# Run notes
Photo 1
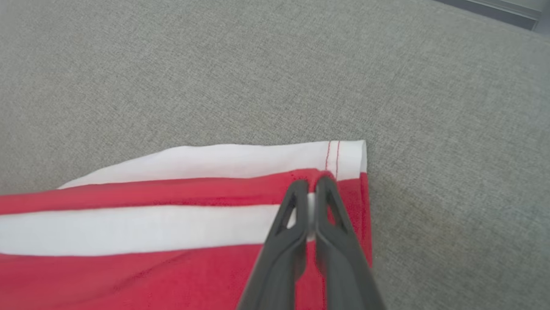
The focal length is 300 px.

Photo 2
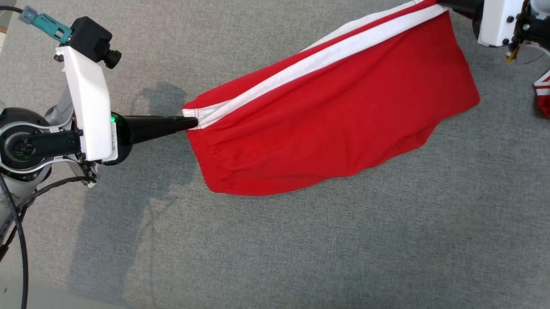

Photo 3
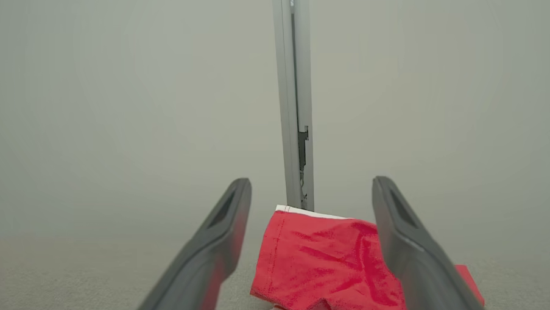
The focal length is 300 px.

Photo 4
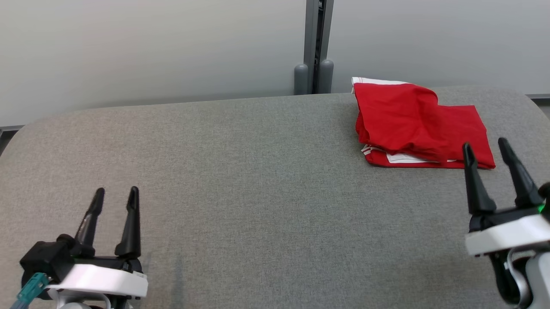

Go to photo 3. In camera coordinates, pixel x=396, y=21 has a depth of 621 millimeters.
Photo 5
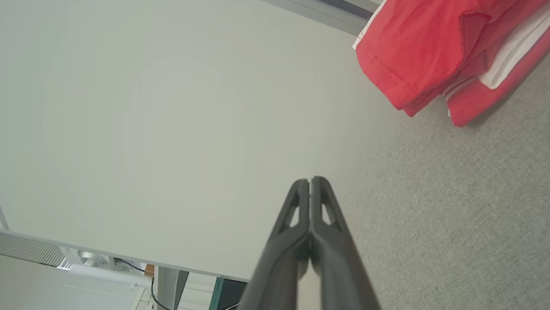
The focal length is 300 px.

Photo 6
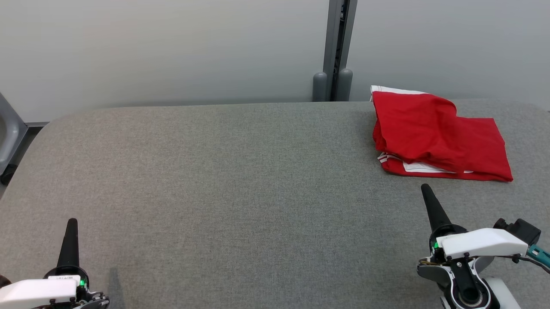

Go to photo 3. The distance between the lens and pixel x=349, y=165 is 716 millimeters.
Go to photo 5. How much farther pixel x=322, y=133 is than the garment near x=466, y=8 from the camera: 595 millimeters.
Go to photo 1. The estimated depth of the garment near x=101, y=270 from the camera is 177 millimeters.
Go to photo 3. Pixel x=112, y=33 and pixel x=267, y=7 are 385 millimeters apart.
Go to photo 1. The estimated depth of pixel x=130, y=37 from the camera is 248 millimeters.
